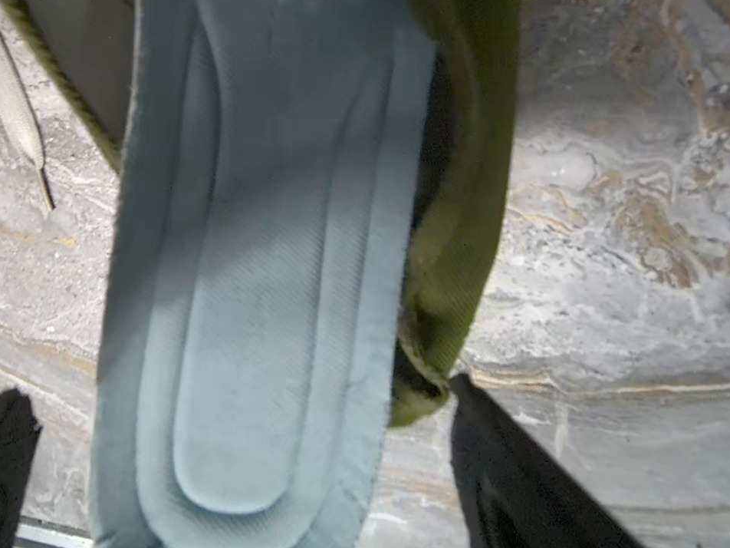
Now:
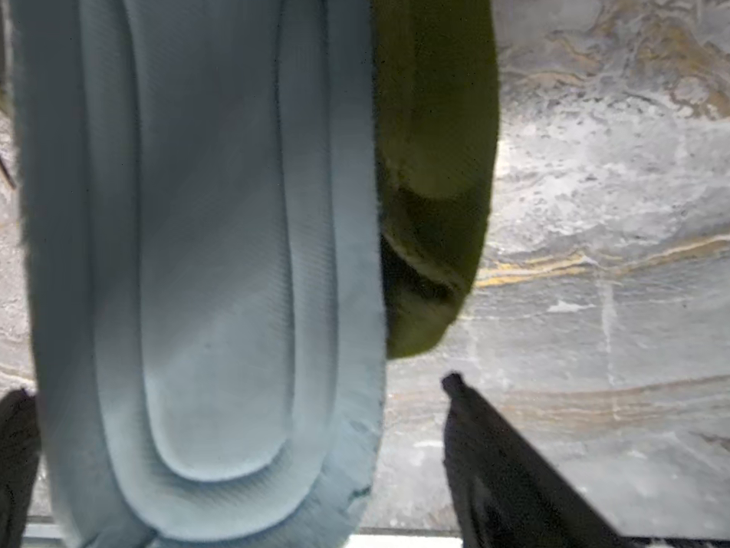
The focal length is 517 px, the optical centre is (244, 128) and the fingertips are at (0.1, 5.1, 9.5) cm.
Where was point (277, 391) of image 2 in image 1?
[285, 446]
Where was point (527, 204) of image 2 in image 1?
[506, 323]
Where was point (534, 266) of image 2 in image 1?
[503, 378]
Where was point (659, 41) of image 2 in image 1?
[637, 213]
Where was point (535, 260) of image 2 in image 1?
[505, 372]
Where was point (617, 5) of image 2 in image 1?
[607, 176]
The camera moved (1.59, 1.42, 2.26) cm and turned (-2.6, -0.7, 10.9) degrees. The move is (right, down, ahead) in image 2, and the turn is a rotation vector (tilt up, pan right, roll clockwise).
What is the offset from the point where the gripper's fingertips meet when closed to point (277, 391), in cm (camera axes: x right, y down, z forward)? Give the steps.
Same point in image 1: (285, 446)
Lens distortion: small
Without the rotation = (285, 446) rotated by (2.6, 0.7, -10.9) degrees = (346, 402)
Shift in x = 346 - 277 = 69 px
Pixels from centre = 346 - 244 = 102 px
Depth = (focal length * move right - pixels from centre * move ahead) / shift = (517 * 1.59 - 102 * 2.26) / 69 = (822.03 - 230.52) / 69 = 591.51 / 69 = 8.6 cm
Right of the camera: about 0.6 cm
Down from the camera: about 4.1 cm
Offset = (right, down, depth) - fingertips = (0.6, 4.1, 8.6) - (0.1, 5.1, 9.5) = (0.5, -1.0, -0.9) cm
Between the fingers? maybe
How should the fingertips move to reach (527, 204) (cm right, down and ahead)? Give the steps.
Same point in image 1: (506, 323)
Lens distortion: small, but non-square pixels can throw off triangulation
Depth by eye: about 15.2 cm
Right of the camera: about 8.4 cm
Down from the camera: about 2.1 cm
Offset = (right, down, depth) - fingertips = (8.4, 2.1, 15.2) - (0.1, 5.1, 9.5) = (8.3, -3.0, 5.7) cm
Between the fingers? no
